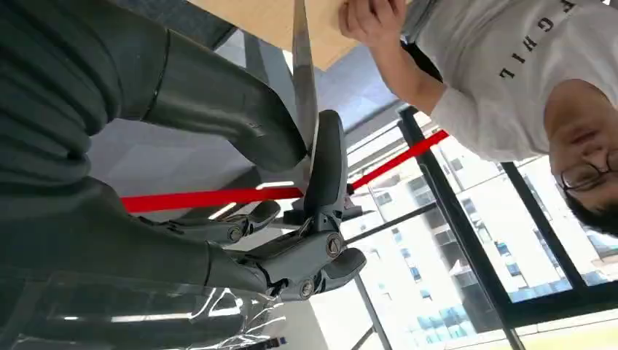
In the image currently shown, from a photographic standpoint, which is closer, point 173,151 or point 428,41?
point 428,41

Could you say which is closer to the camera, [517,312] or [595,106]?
[595,106]

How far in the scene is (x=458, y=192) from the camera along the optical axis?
333.1cm

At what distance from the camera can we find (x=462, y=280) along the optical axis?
10.927 feet

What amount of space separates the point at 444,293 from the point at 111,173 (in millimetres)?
3411

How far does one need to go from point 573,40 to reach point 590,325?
127.75 inches

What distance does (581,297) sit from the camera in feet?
8.826

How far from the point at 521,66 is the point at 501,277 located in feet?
9.844

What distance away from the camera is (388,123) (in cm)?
346.0

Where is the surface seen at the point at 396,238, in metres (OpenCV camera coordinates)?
(1.037, 0.728, 3.747)

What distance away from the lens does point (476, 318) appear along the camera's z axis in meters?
3.257

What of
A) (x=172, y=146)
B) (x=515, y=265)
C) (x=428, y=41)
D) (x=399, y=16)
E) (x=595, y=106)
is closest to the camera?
(x=399, y=16)

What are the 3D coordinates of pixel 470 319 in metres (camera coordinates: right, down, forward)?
(1.694, 1.498, 3.294)

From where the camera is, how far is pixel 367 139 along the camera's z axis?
11.833 feet

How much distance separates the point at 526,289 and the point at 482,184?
1070 mm

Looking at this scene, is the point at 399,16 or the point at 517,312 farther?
the point at 517,312

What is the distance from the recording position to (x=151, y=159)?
2.369 meters

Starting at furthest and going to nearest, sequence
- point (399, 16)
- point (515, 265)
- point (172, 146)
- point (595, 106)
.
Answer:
point (515, 265), point (172, 146), point (595, 106), point (399, 16)

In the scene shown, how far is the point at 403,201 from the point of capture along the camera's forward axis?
3.714 m

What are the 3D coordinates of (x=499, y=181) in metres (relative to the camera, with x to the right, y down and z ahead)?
(1.886, 0.043, 3.110)

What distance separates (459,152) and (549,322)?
1793 millimetres

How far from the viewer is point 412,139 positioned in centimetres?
345.4

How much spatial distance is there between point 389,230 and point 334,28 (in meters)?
3.496
